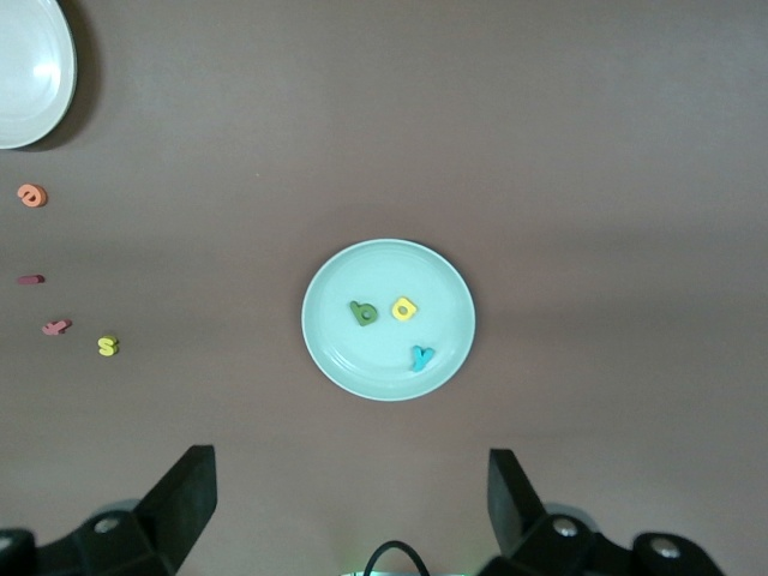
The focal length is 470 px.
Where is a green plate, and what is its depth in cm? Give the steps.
Position in the image: (372, 348)
Opposite edges: (303, 319), (474, 319)
Apparent span = 474 − 303 = 171 px
True span ≈ 19.8 cm
Depth = focal length × true span ÷ apparent span = 470 × 19.8 ÷ 171 = 54.4 cm
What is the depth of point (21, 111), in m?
0.502
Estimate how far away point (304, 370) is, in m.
0.585
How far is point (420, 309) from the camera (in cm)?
54.6
